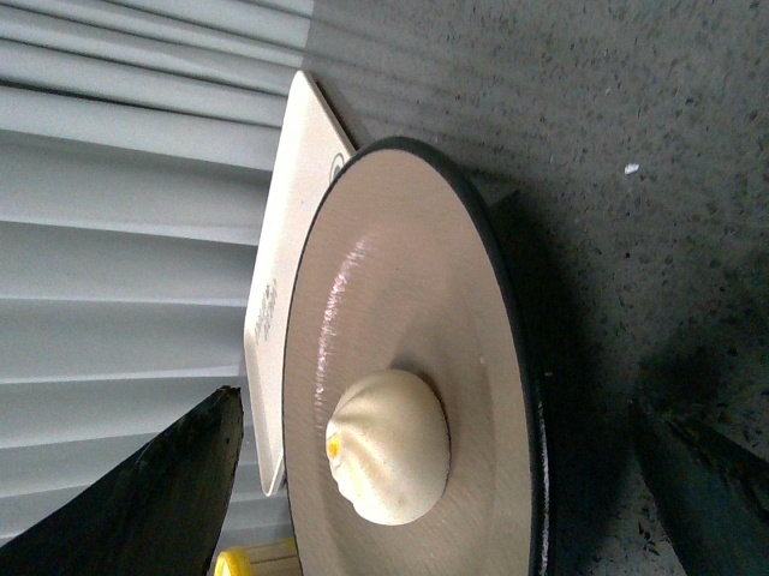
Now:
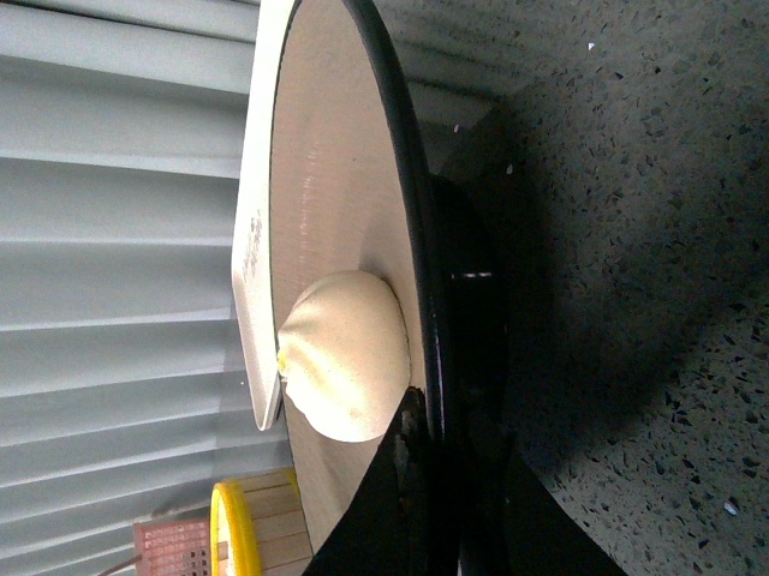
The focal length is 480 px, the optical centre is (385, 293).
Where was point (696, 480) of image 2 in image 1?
out of view
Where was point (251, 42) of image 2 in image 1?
[271, 126]
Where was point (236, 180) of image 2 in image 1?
[249, 247]
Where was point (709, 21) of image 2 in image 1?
[667, 228]
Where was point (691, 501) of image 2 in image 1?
out of view
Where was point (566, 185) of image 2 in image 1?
[559, 328]
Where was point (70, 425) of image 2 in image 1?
[72, 477]
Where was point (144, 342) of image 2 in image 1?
[153, 396]
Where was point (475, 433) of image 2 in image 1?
on the gripper
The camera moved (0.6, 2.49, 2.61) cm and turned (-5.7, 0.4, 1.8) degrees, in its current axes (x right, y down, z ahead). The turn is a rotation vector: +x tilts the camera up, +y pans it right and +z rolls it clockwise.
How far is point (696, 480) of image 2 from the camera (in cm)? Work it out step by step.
In image 1: out of view, so can't triangulate
Estimated depth: about 10.5 cm
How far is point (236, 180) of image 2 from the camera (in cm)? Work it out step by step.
In image 1: (249, 247)
Lens distortion: small
Corrected for the turn = (249, 247) rotated by (5.7, -0.4, -1.8) degrees = (241, 202)
Parallax in y = 202 - 180 = 22 px
Pixels from centre = 202 - 293 = -91 px
Depth = (focal length * move down - pixels from centre * move ahead) / parallax = (480 * 2.49 - (-91) * 2.61) / 22 = (1195.2 - (-237.51)) / 22 = 1432.71 / 22 = 65.1 cm
